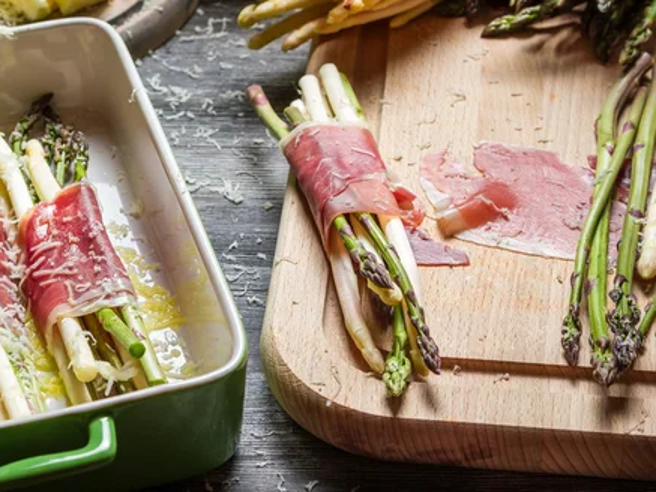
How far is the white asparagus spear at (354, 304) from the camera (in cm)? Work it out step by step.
Opposite edges: (330, 230), (376, 374)
Actual size ~ 8.7 cm
Apparent size = sqrt((376 - 330)**2 + (374 - 230)**2) = 151 px
Focal length ~ 2330 px
Depth = focal length * actual size / apparent size = 2330 * 8.7 / 151 = 134.2 cm
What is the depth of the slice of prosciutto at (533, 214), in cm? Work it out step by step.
Opposite edges: (420, 182), (623, 217)
Actual size ~ 12.5 cm
Apparent size = sqrt((623 - 420)**2 + (217 - 182)**2) = 206 px
Depth = focal length * actual size / apparent size = 2330 * 12.5 / 206 = 141.4 cm
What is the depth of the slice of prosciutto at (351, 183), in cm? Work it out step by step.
Opposite edges: (282, 143), (421, 219)
Actual size ~ 9.5 cm
Apparent size = sqrt((421 - 282)**2 + (219 - 143)**2) = 158 px
Depth = focal length * actual size / apparent size = 2330 * 9.5 / 158 = 140.1 cm
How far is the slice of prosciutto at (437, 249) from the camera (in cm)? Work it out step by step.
Opposite edges: (414, 255), (467, 255)
Actual size ~ 3.2 cm
Apparent size = 467 - 414 = 53 px
Depth = focal length * actual size / apparent size = 2330 * 3.2 / 53 = 140.7 cm
